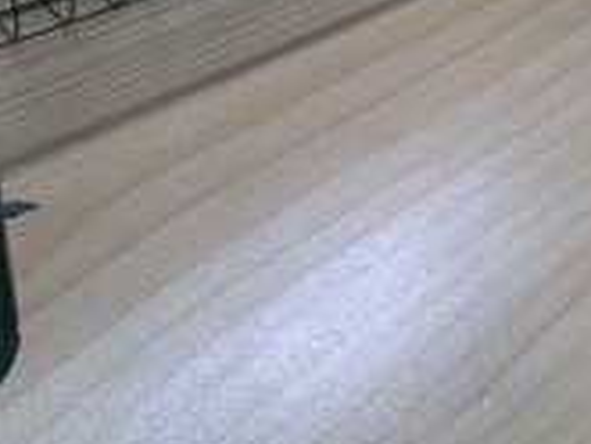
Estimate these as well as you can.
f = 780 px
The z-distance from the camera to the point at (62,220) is 0.157 metres.
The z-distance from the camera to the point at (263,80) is 0.187 metres.
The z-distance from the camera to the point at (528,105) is 0.193 metres.
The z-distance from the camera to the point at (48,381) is 0.137 metres.
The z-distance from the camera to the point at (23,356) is 0.139 metres.
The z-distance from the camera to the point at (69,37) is 0.188 metres.
